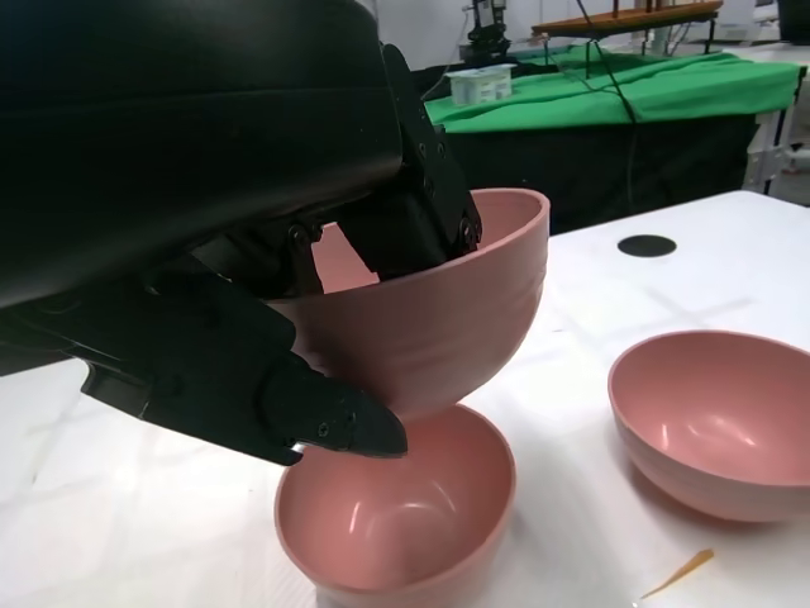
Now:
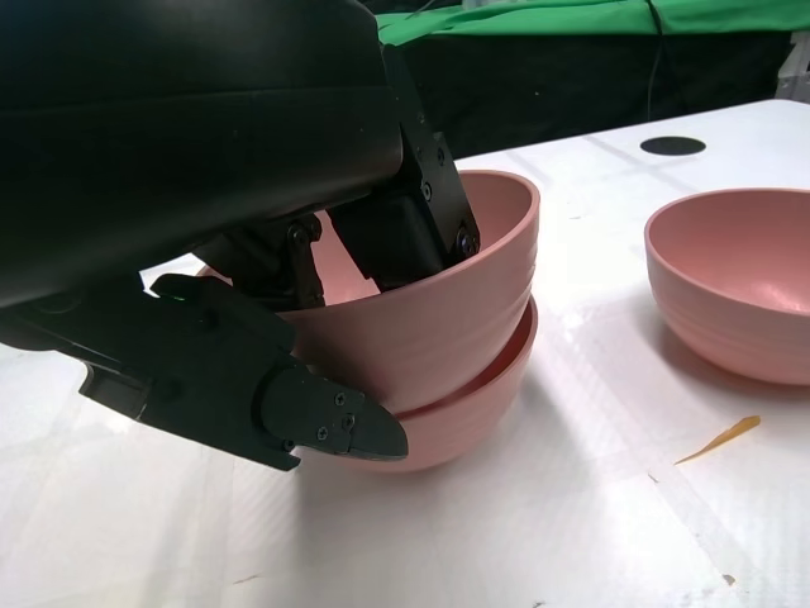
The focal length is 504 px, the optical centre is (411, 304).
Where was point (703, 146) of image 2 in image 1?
[674, 246]
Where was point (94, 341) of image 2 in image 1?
on the gripper
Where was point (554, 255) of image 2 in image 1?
[540, 371]
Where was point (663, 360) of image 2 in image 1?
[633, 489]
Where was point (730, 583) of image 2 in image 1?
out of view
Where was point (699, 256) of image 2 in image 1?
[662, 387]
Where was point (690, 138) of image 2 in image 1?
[662, 237]
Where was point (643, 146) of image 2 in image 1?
[620, 246]
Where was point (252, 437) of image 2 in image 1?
on the gripper
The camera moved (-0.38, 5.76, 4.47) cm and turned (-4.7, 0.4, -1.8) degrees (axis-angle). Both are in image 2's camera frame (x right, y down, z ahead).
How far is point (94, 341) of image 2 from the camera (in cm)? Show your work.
Match in image 1: it moves with the camera, so can't triangulate
Depth ≈ 7.3 cm
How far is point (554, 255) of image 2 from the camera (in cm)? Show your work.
Match in image 1: (540, 371)
Lens distortion: small
Corrected for the turn = (540, 371) rotated by (4.7, -0.4, 1.8) degrees = (534, 333)
Shift in y = 333 - 255 = 78 px
Pixels from centre = 333 - 304 = 29 px
Depth = (focal length * move down - pixels from centre * move ahead) / shift = (504 * 5.76 - 29 * 4.47) / 78 = (2903.04 - 129.63) / 78 = 2773.41 / 78 = 35.6 cm
